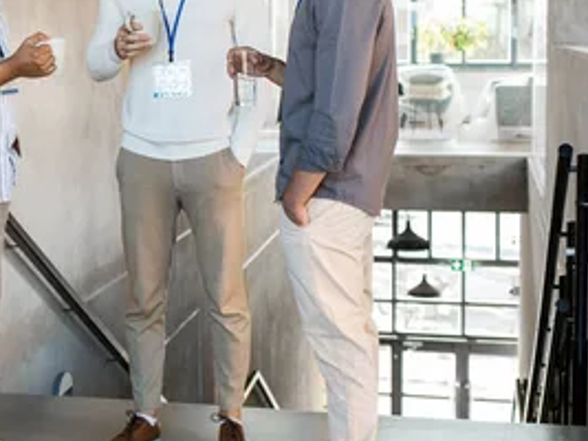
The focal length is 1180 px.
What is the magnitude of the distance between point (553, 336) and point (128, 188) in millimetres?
2344

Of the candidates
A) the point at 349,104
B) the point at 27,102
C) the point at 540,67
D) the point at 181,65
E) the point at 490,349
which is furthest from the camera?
the point at 490,349

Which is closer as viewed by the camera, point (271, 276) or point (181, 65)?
point (181, 65)

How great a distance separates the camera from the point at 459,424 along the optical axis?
153 inches

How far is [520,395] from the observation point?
10143mm

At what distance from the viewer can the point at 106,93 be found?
6586 millimetres

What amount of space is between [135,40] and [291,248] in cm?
81

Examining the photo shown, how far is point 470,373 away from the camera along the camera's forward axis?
18443 millimetres

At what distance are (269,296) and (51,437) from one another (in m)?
6.76

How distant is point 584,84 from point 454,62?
13.6 metres

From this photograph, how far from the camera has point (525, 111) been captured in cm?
1355

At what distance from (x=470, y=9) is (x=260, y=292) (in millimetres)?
9946

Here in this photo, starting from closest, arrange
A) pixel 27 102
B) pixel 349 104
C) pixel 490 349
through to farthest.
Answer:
pixel 349 104 → pixel 27 102 → pixel 490 349

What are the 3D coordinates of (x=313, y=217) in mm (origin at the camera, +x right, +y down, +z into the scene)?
(46, -9, 2795)

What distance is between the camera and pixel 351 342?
2843 millimetres

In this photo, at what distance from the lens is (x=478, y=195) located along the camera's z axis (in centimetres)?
1116

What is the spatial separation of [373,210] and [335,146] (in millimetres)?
247

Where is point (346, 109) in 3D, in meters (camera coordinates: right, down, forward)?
(0.12, -0.25, 2.63)

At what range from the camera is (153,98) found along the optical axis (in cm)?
337

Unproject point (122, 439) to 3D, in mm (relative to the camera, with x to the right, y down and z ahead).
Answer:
(-507, 644, 3505)

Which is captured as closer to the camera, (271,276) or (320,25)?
(320,25)

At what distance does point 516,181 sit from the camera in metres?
11.1

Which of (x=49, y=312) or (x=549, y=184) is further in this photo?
(x=549, y=184)
